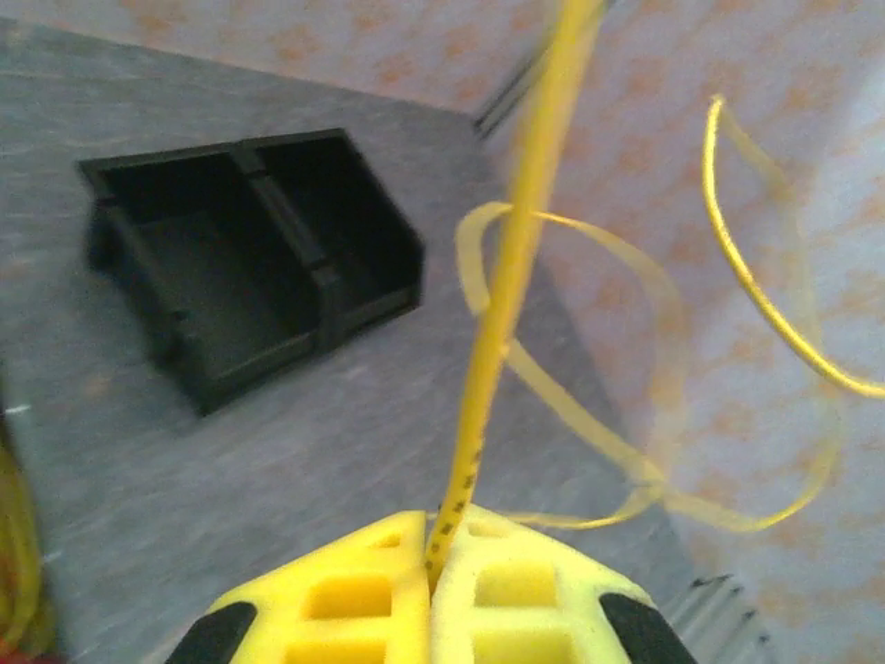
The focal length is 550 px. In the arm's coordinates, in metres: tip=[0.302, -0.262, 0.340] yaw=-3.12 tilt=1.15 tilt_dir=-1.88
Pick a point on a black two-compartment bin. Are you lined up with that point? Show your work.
Black two-compartment bin: at (253, 252)
Spot straight below the gripper: (128, 649)
Error right in the image ≈ 0.008 m
Error up in the image ≈ 0.290 m
Image right, in the arm's axes = (cos(yaw), sin(yaw)) = (cos(-3.12), sin(-3.12)) = (-1.000, -0.022)
Image up, in the arm's axes = (-sin(yaw), cos(yaw)) = (0.022, -1.000)
Move = error right · image right + error up · image up = 0.008 · (-1.000, -0.022) + 0.290 · (0.022, -1.000) = (-0.002, -0.290) m
New position = tip + move = (0.302, -0.262) + (-0.002, -0.290) = (0.300, -0.552) m
Distance to move = √((-0.002)² + (-0.290)²) = 0.290 m
Lined up (within 0.02 m)? 0.290 ≥ 0.02, so no
